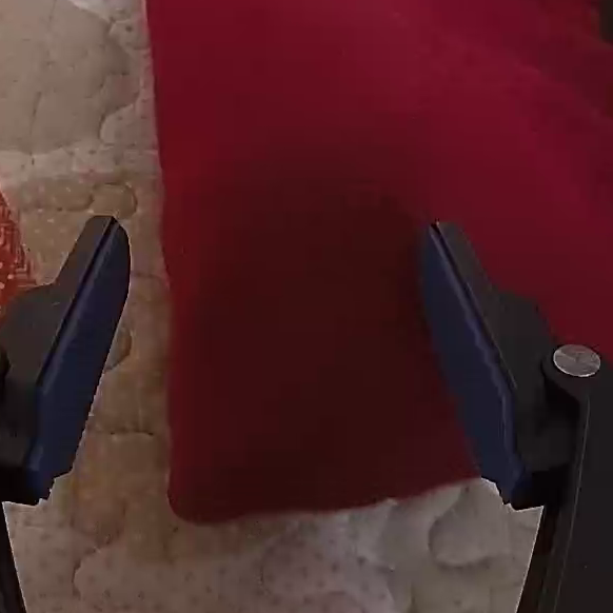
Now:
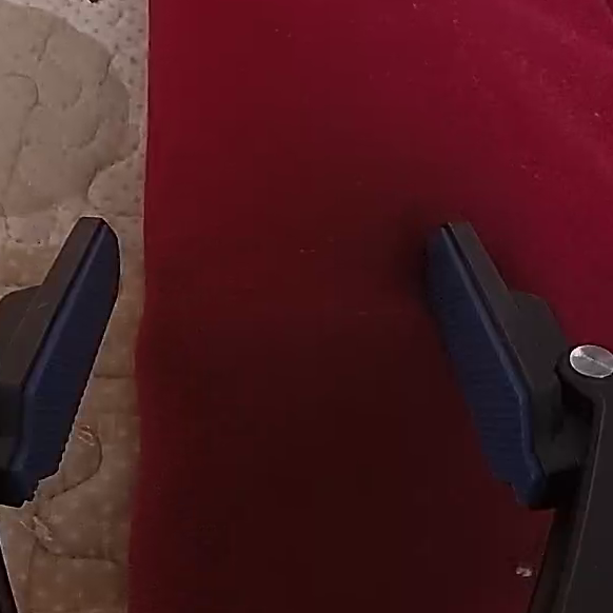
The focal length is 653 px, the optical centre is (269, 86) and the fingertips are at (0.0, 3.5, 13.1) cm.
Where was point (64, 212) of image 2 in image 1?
[81, 148]
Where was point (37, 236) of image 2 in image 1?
[59, 167]
